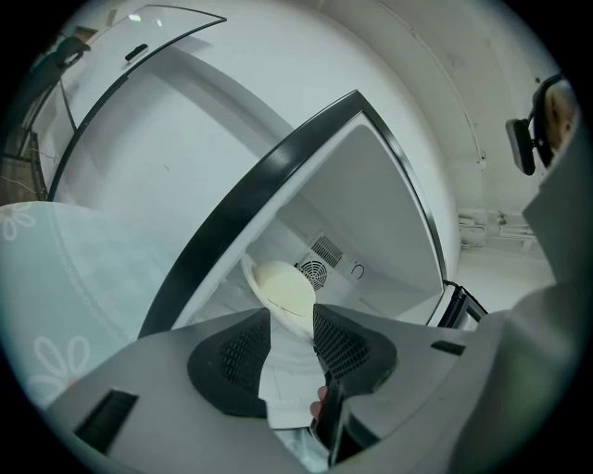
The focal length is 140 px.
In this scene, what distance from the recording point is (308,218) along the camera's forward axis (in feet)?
1.008

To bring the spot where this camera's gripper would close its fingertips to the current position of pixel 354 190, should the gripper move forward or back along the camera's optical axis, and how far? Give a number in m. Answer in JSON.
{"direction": "forward", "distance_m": 0.071}

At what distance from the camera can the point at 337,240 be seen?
0.338 meters

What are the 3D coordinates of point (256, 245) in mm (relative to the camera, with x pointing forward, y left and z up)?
(281, 84, -18)

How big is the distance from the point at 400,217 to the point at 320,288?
248 mm

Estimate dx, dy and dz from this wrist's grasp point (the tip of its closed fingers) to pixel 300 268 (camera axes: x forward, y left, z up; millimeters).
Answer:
(201, -1, -18)

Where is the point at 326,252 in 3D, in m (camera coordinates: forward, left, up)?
(0.333, -0.072, -0.036)

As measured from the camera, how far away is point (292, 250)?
1.001ft

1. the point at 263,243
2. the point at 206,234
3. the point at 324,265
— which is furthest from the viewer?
the point at 324,265

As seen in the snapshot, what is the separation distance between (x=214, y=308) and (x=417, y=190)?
1.344ft

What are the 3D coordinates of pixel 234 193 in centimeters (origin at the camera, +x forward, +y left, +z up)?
(7.5, 3.6, 2.5)

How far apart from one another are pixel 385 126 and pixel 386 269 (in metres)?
0.320

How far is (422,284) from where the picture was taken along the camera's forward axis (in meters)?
0.236

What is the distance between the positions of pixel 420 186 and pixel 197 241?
218 millimetres

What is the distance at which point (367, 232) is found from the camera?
24.9 cm

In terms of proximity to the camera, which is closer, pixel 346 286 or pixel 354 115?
pixel 354 115

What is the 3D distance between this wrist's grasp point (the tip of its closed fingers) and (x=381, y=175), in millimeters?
150

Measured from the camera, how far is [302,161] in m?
0.084

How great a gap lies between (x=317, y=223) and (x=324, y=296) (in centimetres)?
19.1

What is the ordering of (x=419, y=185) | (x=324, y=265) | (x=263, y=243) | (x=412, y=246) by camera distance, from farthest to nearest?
1. (x=324, y=265)
2. (x=263, y=243)
3. (x=412, y=246)
4. (x=419, y=185)

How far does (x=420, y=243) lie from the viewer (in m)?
0.167

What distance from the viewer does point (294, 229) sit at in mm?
301

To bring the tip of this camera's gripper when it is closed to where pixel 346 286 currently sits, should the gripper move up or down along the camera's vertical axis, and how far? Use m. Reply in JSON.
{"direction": "down", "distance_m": 0.085}

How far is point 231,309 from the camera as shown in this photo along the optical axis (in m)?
0.279

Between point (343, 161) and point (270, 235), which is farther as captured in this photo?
point (270, 235)

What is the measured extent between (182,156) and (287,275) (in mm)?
428

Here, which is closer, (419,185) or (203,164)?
(419,185)
